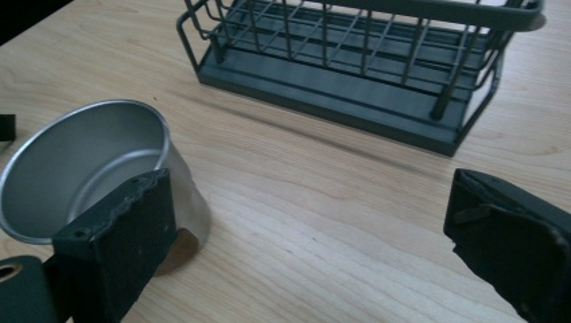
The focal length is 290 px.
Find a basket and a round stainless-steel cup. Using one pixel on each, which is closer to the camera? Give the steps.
Basket: pixel (381, 65), depth ≈ 22.9 cm
Round stainless-steel cup: pixel (105, 144), depth ≈ 17.0 cm
Depths: 17.0 < 22.9
Closer: round stainless-steel cup
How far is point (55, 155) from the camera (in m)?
0.154
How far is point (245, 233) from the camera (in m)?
0.192
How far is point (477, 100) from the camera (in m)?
0.231
